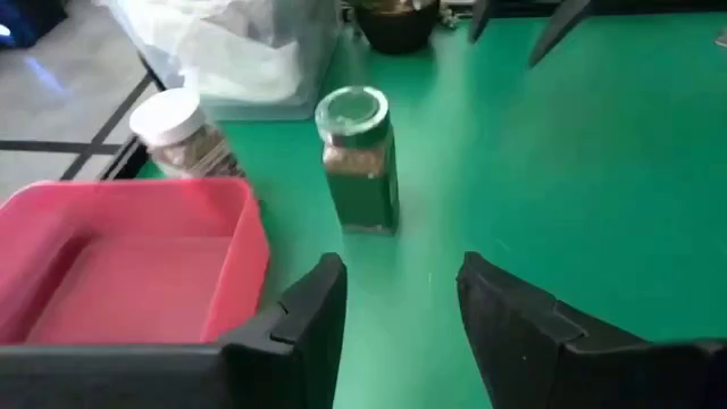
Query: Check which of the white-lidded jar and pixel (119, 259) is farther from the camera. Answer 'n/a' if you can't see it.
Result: Checking the white-lidded jar against pixel (119, 259), the farther from the camera turns out to be pixel (119, 259).
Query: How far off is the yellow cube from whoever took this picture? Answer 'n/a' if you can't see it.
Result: n/a
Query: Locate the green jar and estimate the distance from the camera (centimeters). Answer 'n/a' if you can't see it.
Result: (358, 176), 23.3 centimeters
